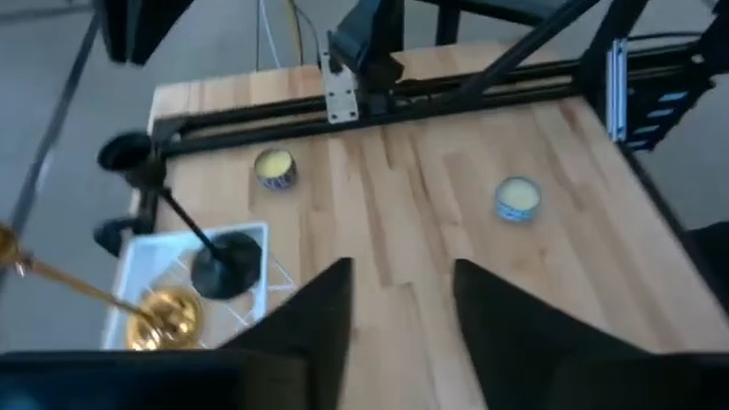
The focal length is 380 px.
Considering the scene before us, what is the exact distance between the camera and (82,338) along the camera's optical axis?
132.6cm

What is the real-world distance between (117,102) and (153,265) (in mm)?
2028

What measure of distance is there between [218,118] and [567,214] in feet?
2.082

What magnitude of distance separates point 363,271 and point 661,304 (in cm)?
39.5

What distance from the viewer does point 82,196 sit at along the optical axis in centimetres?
165.5

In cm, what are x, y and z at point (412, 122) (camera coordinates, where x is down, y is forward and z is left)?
(-15.5, 70.4, -8.9)

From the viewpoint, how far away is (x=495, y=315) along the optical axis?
77 millimetres

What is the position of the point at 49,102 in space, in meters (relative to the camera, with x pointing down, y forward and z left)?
(-0.550, 2.023, 1.692)

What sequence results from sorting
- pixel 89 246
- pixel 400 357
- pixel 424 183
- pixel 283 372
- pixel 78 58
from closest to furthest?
pixel 283 372 → pixel 400 357 → pixel 424 183 → pixel 89 246 → pixel 78 58

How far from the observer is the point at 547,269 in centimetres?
52.2

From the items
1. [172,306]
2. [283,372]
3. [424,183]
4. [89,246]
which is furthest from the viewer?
[89,246]

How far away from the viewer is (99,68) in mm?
2156

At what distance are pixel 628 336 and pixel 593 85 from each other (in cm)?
43.6

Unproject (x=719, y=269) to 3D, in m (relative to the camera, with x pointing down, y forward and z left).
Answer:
(0.086, 0.487, -0.473)

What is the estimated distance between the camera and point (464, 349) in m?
0.454

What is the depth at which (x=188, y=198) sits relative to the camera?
2.141ft

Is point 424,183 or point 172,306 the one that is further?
point 424,183

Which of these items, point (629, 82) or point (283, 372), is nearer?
point (283, 372)

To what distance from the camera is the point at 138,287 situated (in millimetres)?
363

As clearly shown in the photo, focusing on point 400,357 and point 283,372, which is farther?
point 400,357

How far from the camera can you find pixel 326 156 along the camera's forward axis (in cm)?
67.4

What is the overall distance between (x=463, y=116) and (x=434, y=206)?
212mm

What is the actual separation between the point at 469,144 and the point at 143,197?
0.545m
